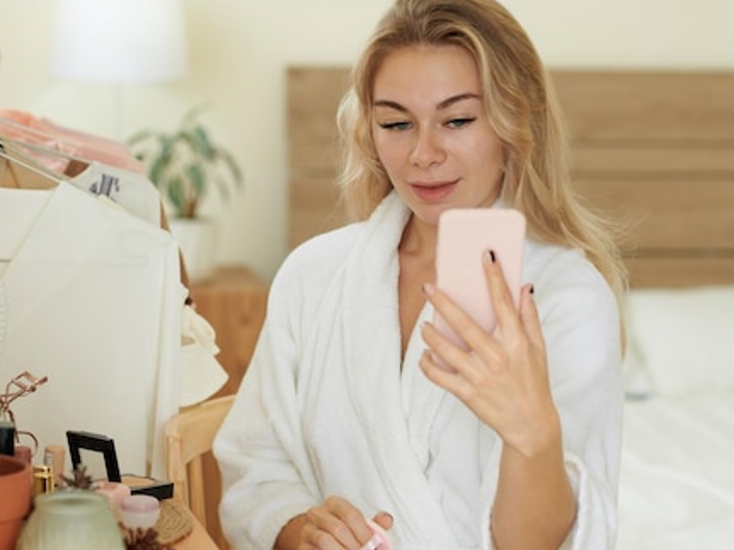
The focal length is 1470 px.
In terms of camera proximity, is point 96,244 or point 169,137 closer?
point 96,244

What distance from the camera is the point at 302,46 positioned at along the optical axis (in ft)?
12.8

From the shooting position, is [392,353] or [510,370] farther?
[392,353]

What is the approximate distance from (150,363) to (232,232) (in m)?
2.10

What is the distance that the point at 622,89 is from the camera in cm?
401

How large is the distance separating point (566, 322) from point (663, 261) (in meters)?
2.48

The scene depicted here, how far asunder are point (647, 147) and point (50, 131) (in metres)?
2.15

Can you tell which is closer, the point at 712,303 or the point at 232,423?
the point at 232,423

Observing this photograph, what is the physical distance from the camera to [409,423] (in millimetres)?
1711

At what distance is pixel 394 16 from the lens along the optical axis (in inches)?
68.0

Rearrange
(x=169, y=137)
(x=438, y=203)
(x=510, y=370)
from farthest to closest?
(x=169, y=137) > (x=438, y=203) > (x=510, y=370)

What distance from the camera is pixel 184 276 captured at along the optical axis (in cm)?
208

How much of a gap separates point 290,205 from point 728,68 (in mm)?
1289

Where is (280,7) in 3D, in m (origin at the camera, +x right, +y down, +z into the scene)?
(-0.23, -0.71, 3.88)

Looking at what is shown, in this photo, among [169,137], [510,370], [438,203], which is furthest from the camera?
[169,137]

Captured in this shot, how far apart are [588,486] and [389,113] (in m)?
0.50

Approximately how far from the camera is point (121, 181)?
203 cm

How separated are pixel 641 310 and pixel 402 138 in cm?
213

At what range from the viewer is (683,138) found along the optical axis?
4.07 meters

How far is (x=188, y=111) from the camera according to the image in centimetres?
389

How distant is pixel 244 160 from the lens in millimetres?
3939

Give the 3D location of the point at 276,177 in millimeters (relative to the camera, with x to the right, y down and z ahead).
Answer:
(-244, -263, 3969)

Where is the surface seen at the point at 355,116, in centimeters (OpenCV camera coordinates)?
(-2, -20, 185)
